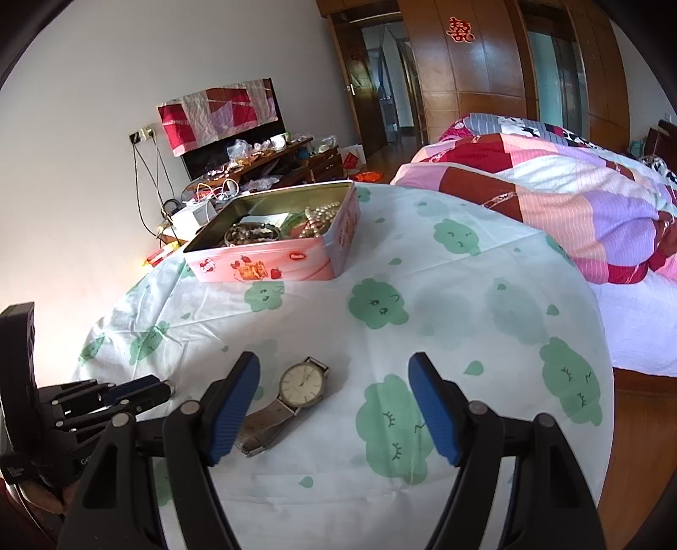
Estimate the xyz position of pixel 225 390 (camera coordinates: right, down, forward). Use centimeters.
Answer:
(-3.8, 3.7, 8.4)

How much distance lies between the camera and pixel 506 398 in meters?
0.118

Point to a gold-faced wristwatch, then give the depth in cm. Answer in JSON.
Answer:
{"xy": [301, 385], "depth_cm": 16.2}

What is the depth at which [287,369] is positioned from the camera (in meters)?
0.184

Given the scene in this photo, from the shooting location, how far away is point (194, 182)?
1.341 m

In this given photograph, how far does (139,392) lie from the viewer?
14.9cm

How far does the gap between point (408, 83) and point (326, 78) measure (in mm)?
1558

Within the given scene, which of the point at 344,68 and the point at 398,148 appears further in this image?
the point at 398,148

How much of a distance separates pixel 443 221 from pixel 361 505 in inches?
11.22

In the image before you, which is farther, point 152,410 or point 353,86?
point 353,86

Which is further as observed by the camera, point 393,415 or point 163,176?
point 163,176

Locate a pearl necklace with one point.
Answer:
(320, 220)

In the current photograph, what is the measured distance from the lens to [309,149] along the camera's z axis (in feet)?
5.671

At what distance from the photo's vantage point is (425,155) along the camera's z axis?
0.855 m

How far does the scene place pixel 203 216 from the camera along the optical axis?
1.085 m

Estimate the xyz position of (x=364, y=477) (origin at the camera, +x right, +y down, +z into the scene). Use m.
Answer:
(0.019, 0.101, 0.112)

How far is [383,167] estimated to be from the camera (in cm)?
256.8

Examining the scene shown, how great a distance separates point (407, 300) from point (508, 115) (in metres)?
3.020

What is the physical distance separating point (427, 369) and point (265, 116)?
203.2cm
